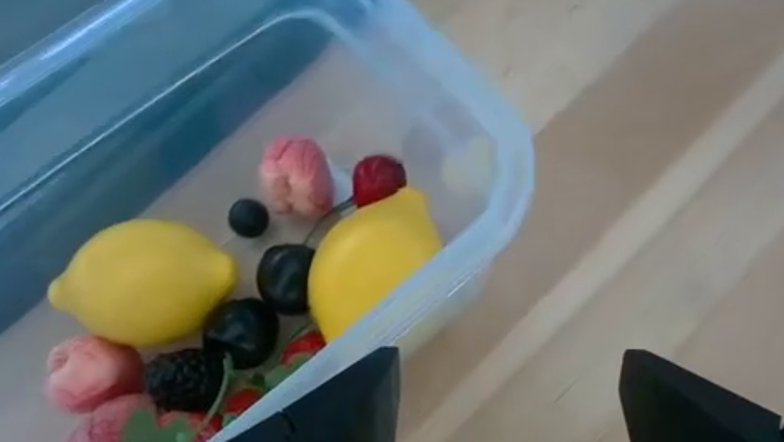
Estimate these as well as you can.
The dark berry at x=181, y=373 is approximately 2.7 centimetres in width.
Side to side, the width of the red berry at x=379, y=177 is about 1.9 centimetres.
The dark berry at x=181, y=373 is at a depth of 17.8 centimetres.
